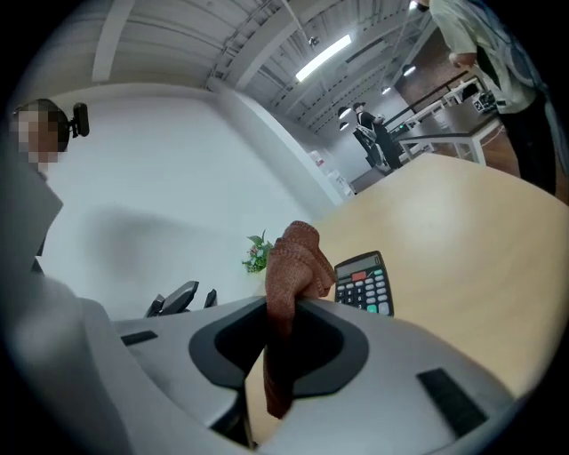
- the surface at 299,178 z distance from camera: 52.9in
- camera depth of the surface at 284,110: 115.2in
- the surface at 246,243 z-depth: 28.8in
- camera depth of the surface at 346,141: 166.4in
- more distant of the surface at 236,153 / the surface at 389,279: The surface at 236,153
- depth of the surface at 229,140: 42.3in
